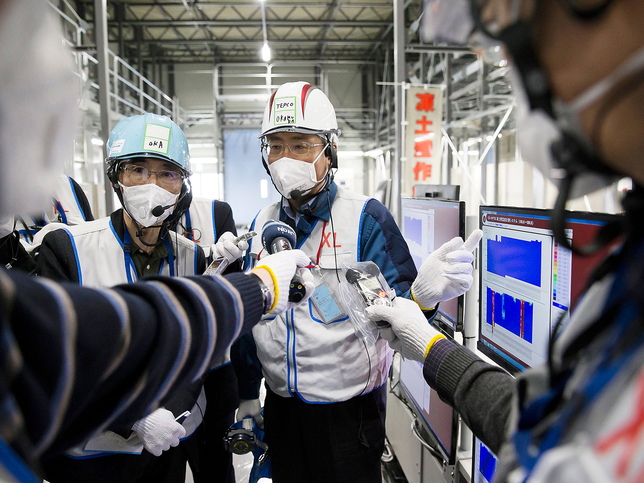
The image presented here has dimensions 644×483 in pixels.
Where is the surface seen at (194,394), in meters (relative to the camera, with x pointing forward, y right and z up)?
(1.62, -0.53, -0.64)

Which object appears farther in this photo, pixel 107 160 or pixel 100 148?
pixel 100 148

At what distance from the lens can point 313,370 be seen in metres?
1.51

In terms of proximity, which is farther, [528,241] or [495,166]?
[495,166]

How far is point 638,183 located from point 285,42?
9.97 meters

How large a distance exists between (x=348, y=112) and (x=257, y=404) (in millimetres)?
11915

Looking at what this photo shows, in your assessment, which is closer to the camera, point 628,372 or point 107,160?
point 628,372

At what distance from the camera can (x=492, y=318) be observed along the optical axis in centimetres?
137

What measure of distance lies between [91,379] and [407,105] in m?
4.12

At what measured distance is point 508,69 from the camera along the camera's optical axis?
551 mm

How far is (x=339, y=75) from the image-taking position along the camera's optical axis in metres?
12.6

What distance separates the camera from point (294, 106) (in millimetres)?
1632

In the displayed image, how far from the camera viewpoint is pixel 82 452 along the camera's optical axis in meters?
1.41

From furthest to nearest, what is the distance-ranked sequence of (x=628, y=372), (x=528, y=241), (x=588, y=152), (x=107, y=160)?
(x=107, y=160)
(x=528, y=241)
(x=588, y=152)
(x=628, y=372)

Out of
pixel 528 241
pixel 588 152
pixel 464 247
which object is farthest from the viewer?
pixel 464 247

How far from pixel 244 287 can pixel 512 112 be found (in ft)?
20.2

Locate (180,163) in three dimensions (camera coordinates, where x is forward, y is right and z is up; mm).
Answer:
(1682, -614, 338)

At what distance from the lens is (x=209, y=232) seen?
6.53ft

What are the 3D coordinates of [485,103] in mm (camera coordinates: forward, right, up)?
(6711, 2815, 2386)

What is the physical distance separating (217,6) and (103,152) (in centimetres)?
731

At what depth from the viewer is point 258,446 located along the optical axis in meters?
1.72

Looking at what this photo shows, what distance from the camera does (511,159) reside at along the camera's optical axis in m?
7.16

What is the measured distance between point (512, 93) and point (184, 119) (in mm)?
8348
